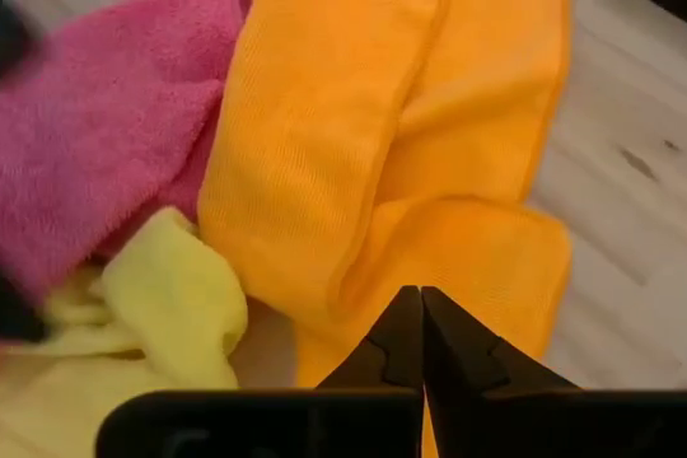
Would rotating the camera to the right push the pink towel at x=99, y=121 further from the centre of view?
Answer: yes
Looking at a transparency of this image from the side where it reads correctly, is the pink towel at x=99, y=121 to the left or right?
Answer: left
